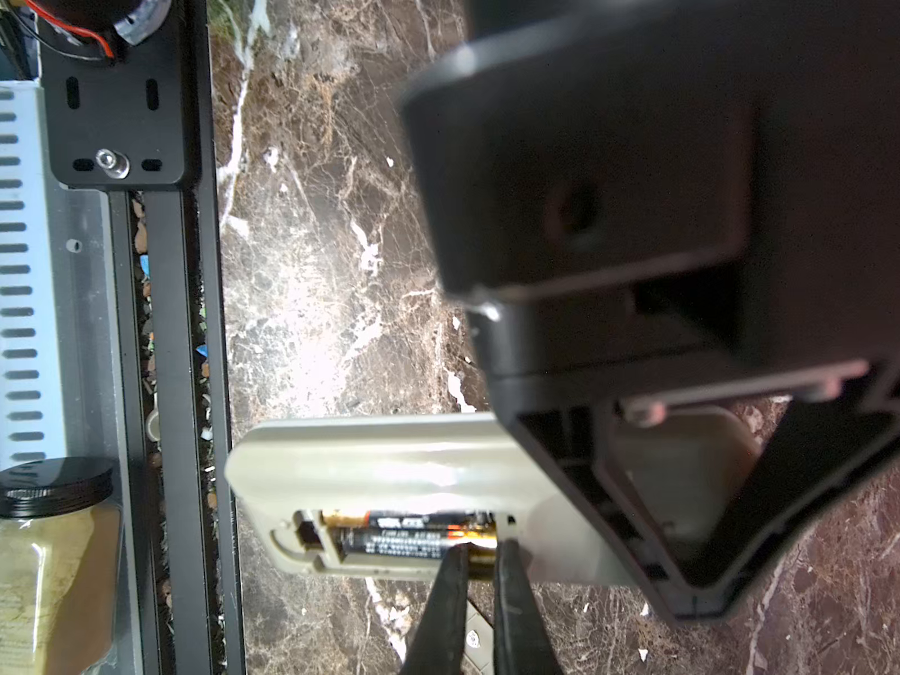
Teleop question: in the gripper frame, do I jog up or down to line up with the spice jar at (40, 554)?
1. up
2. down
2. down
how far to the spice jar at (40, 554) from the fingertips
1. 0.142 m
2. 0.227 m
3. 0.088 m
2. 0.227 m
